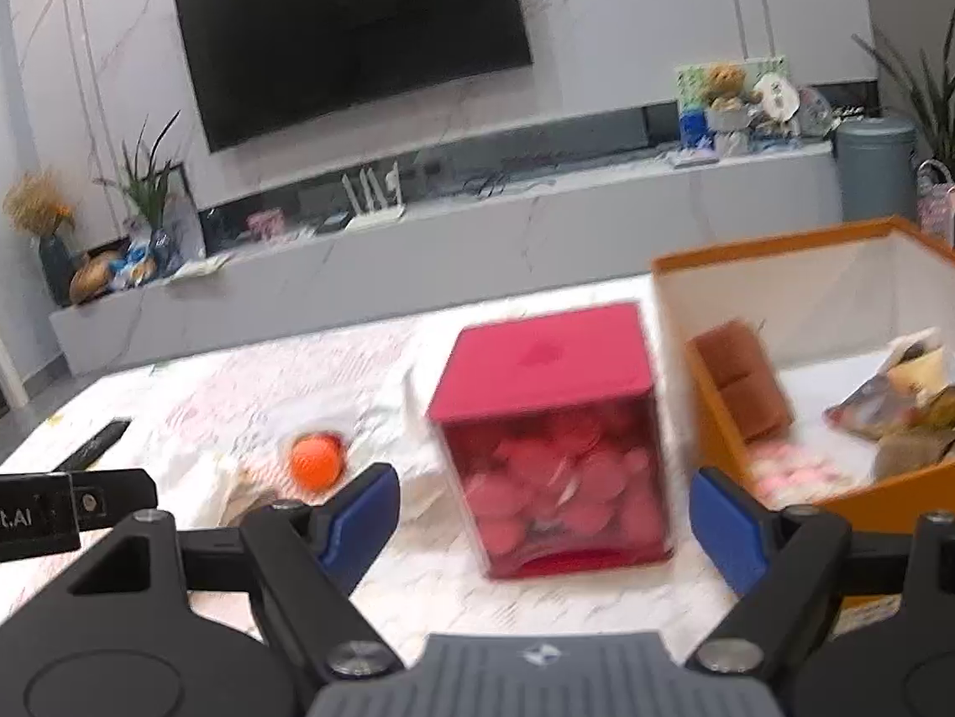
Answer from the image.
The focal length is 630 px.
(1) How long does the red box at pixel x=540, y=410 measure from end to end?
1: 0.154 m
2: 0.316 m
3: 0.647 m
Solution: 1
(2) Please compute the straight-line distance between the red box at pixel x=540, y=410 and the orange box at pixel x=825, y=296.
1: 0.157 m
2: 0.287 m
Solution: 2
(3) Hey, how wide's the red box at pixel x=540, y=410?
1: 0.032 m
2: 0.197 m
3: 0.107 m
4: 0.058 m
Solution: 3
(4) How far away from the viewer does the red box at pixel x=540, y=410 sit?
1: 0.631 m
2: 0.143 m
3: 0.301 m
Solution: 3
